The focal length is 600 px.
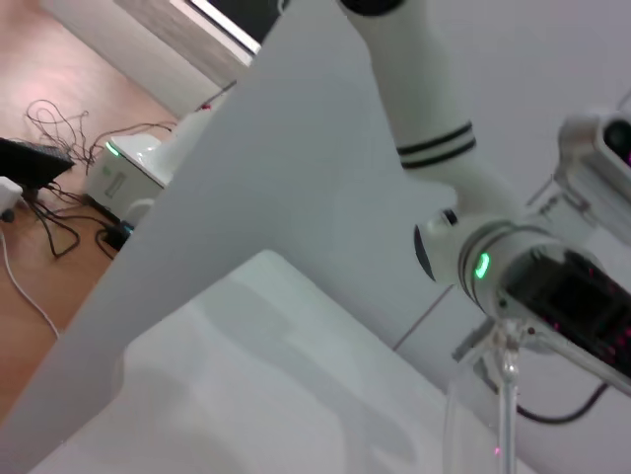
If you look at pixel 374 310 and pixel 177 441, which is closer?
pixel 177 441

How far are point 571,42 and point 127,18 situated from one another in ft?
13.038

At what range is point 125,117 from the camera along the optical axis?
109.30 inches

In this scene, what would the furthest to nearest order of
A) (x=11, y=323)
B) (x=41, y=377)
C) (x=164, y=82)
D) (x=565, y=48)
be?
(x=164, y=82), (x=11, y=323), (x=41, y=377), (x=565, y=48)

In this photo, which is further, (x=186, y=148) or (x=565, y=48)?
(x=186, y=148)

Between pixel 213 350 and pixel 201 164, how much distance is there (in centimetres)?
35.2

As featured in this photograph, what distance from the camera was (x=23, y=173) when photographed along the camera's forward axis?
5.744 feet

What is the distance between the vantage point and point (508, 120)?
712 mm

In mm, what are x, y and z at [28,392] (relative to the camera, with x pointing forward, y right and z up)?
(922, -450, -234)

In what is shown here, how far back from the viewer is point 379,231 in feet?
2.509

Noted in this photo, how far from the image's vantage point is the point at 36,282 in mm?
1501

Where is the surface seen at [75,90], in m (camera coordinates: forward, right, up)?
(2.632, -1.077, 0.650)

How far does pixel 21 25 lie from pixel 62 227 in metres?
1.561

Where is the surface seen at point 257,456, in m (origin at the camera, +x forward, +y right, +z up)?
(0.434, -0.046, -0.157)

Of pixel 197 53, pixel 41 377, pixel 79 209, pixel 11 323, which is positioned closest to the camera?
pixel 41 377

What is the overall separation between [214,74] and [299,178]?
3784 mm

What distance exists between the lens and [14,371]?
124.2 centimetres

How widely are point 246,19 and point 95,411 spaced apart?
475.0cm

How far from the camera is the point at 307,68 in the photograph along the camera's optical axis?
29.08 inches

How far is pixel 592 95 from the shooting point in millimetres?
693

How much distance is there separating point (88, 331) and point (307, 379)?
1.474ft

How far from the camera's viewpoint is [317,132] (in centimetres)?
75.2

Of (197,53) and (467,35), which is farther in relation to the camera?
(197,53)
